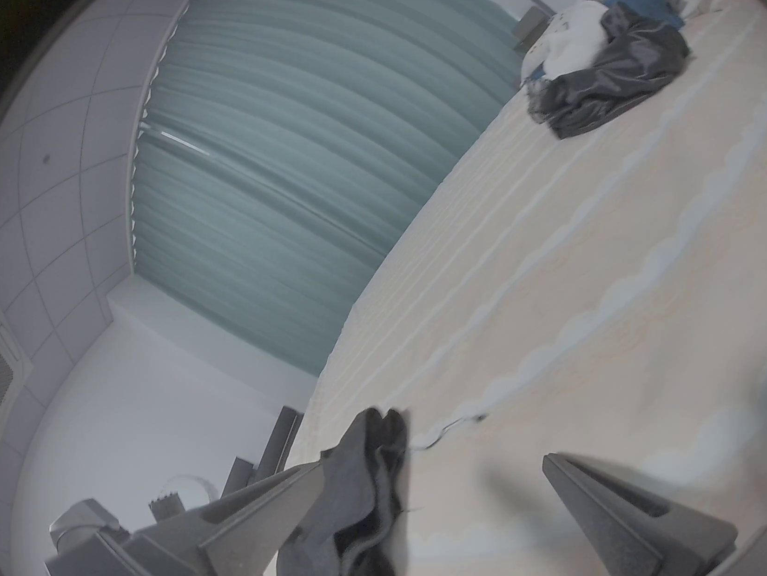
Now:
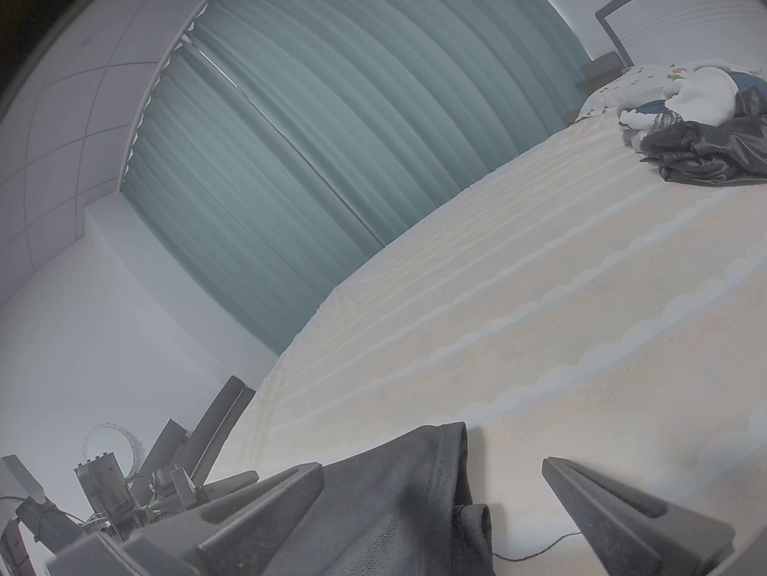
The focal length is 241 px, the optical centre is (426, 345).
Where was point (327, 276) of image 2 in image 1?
[344, 296]
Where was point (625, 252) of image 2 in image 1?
[510, 227]
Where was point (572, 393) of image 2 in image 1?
[459, 345]
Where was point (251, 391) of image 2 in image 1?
[301, 414]
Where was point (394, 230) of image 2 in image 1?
[391, 238]
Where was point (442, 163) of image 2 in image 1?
[415, 164]
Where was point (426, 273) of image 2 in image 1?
[406, 279]
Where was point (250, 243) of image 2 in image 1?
[269, 286]
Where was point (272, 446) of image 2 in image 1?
[320, 442]
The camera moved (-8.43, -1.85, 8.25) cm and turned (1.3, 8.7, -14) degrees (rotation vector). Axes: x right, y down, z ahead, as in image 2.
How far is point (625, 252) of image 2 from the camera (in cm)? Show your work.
Same point in image 1: (510, 227)
Lens distortion: too large to triangulate
Depth ~ 15.2 cm
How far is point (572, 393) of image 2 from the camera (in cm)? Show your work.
Same point in image 1: (459, 345)
Lens distortion: too large to triangulate
Depth ~ 11.8 cm
